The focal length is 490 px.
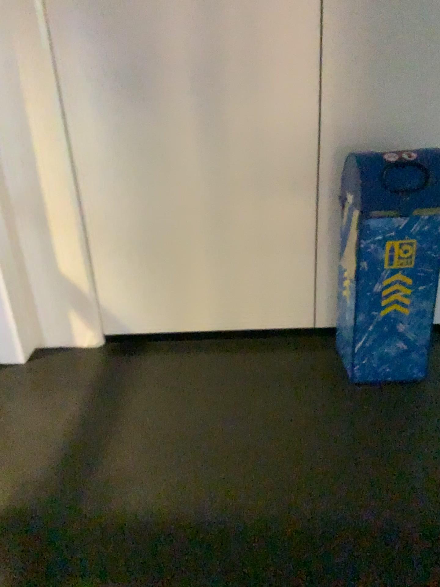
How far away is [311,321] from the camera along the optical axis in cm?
284

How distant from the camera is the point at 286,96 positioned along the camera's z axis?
92.0 inches

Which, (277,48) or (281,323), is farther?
(281,323)

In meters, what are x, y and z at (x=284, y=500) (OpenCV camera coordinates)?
(0.24, 0.79, 1.83)

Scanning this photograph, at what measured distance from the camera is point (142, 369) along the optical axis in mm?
2717

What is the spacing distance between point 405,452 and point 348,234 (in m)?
0.96

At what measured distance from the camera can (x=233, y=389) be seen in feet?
8.19

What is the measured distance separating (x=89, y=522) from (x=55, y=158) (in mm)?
1703

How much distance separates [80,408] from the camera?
7.90ft

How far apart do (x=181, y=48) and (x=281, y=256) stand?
45.2 inches

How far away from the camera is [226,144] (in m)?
2.44

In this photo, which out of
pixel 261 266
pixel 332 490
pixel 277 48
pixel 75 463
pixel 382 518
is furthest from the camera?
pixel 261 266

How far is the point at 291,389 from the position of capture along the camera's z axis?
8.06ft

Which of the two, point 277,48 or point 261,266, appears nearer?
point 277,48

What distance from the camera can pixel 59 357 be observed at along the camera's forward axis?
2873mm

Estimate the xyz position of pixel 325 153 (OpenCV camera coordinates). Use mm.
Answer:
(528, -662, 2439)

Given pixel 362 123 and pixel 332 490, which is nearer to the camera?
pixel 332 490

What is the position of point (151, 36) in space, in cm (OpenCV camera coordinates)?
(-31, -115, 226)

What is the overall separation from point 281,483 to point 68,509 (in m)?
0.81

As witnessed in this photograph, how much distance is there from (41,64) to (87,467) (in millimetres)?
1839

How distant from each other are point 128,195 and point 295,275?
100cm

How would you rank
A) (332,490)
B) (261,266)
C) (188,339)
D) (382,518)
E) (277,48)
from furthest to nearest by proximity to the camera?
1. (188,339)
2. (261,266)
3. (277,48)
4. (332,490)
5. (382,518)

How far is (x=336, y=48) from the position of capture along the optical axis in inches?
88.3
